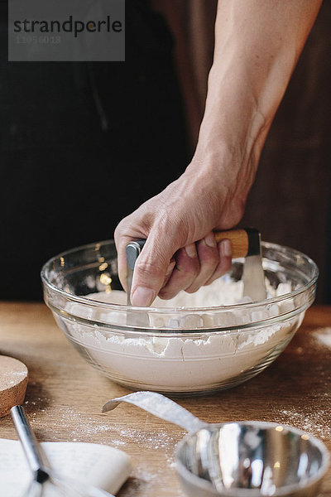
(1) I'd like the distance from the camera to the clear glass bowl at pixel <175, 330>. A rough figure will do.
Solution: 67 centimetres or so.
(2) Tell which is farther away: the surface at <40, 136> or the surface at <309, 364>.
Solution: The surface at <40, 136> lies farther out.
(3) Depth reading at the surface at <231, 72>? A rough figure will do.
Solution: The camera is 79 centimetres from the surface at <231, 72>.
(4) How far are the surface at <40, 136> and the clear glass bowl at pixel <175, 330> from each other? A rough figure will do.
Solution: My estimate is 41 centimetres.
